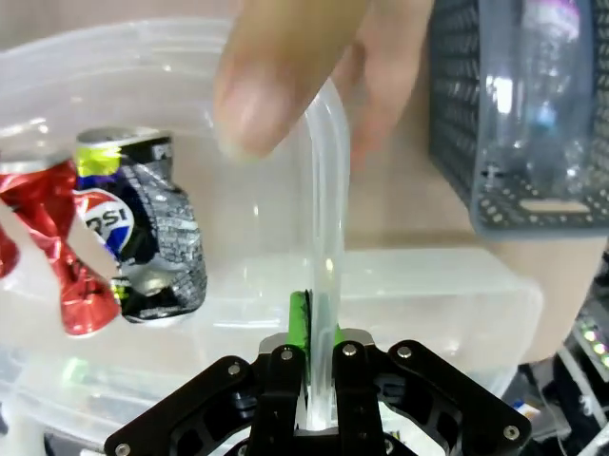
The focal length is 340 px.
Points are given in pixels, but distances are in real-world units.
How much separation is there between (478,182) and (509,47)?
0.586ft

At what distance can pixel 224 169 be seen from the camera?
31.5cm

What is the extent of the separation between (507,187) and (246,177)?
0.237m

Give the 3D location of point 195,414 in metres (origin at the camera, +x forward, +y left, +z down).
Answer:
(0.083, 0.030, 0.050)

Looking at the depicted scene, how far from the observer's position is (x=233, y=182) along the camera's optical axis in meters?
0.321

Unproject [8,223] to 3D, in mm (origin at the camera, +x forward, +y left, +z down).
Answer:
(341, 399, -16)

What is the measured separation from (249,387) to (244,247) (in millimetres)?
261

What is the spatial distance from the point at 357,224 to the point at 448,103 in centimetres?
15.1

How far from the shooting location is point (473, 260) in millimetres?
327

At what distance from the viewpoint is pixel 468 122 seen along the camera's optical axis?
0.197 metres

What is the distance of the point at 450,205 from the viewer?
330 mm

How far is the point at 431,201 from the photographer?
1.078 feet

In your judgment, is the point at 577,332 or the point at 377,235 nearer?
the point at 377,235

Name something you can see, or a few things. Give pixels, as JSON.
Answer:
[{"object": "clear bottle", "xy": [552, 104]}]

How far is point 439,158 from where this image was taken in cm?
28.1

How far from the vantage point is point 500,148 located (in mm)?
265

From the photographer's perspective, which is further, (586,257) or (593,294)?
(593,294)
